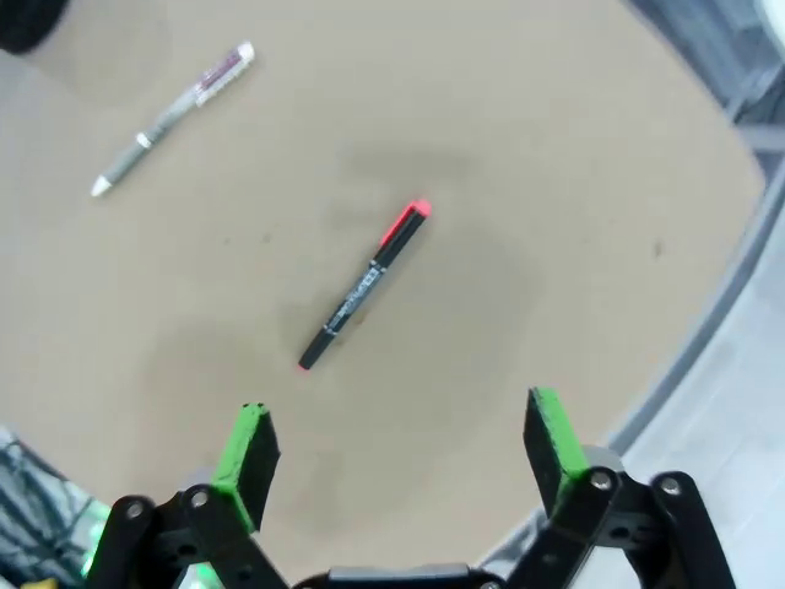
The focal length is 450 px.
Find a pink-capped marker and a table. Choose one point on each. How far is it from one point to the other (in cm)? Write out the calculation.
Pink-capped marker: at (366, 285), depth ≈ 27.7 cm
Table: at (553, 149), depth ≈ 27.3 cm
Difference in the image plane ≈ 15.5 cm
Depth difference = 27.7 − 27.3 = 0.4 cm
Straight-line distance = √(difference in the image plane² + depth difference²) = √(15.5² + 0.4²) = 15.5 cm
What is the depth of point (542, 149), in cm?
27.2
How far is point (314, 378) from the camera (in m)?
0.298
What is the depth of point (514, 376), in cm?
31.1
